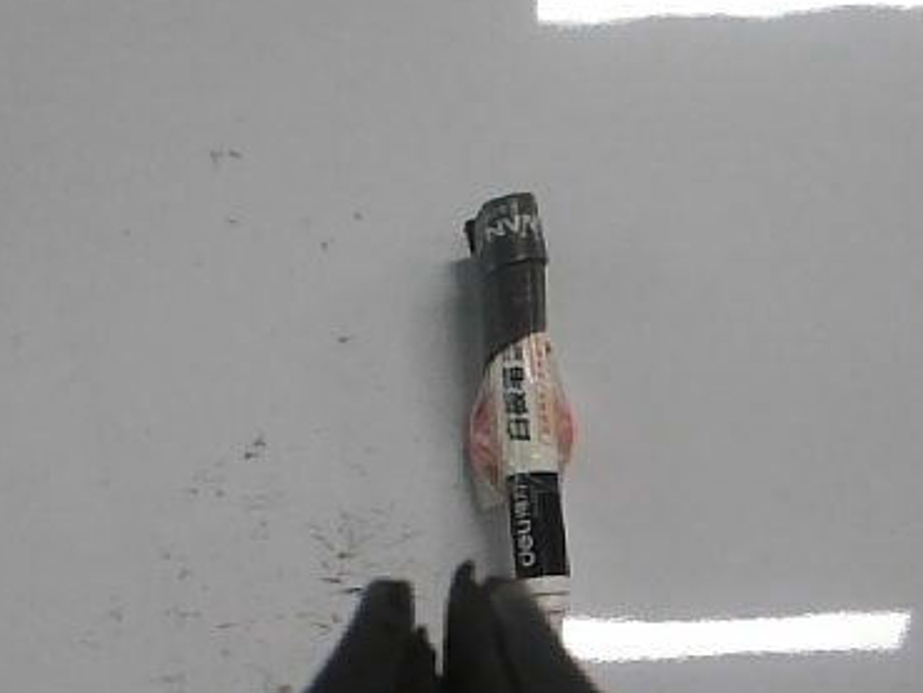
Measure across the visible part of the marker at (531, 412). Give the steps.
Real size: about 2.7 cm
Edge pixels: (473, 413), (571, 412)
Apparent size = sqrt((571 - 473)^2 + (413 - 412)^2) = 98 px
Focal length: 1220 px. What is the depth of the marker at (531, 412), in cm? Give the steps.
Depth = focal length * real size / apparent size = 1220 * 2.7 / 98 = 33.6 cm
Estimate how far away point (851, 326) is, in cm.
36.4
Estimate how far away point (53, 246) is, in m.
0.365
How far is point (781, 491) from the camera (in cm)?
35.1
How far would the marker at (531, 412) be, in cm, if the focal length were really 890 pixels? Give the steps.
Depth = focal length * real size / apparent size = 890 * 2.7 / 98 = 24.5 cm
